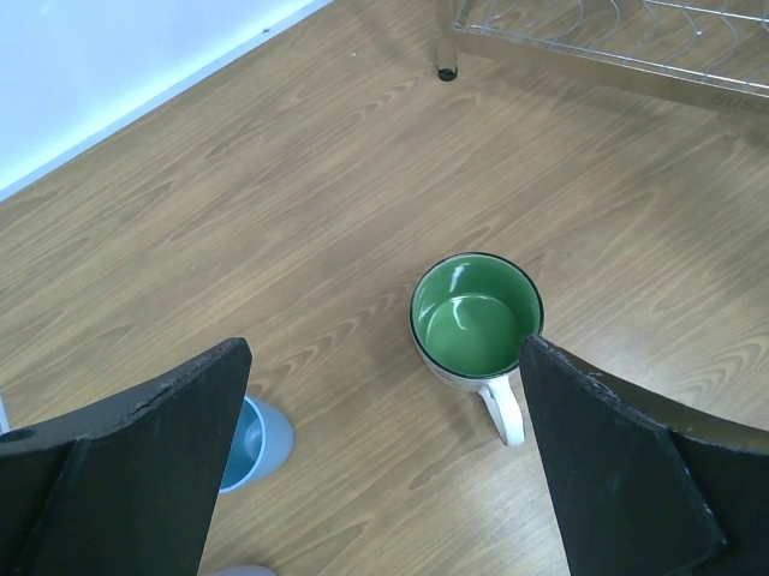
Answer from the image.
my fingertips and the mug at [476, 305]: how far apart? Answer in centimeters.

32.0

